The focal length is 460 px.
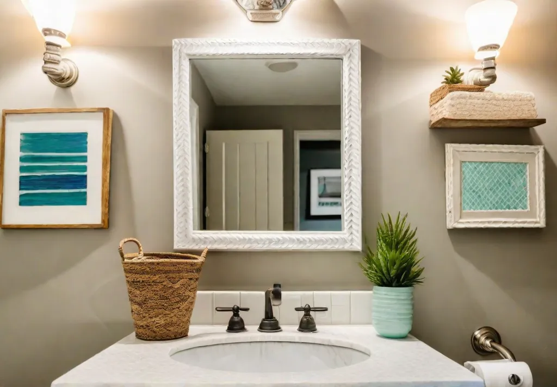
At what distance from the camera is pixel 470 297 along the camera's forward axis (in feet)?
5.03

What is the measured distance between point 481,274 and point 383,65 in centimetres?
77

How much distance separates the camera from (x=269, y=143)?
1.53 m

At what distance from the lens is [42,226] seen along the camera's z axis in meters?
1.54

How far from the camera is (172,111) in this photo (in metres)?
1.55

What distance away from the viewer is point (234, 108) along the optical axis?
1543mm

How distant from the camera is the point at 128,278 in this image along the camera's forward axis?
1314mm

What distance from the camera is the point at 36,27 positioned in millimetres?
1588

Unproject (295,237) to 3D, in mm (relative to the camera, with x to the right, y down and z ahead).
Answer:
(56, 146, 1518)

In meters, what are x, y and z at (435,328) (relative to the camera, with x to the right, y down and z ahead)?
(0.52, 0.45, 1.53)

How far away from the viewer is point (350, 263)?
5.06 feet

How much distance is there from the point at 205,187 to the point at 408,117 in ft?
2.37

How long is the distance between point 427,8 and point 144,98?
101 cm

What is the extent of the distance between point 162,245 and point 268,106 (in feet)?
1.92

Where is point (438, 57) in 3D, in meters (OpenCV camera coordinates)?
(0.54, -0.46, 1.57)

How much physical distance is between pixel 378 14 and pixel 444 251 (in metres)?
0.83

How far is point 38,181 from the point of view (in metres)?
1.55

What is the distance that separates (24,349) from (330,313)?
1021 mm
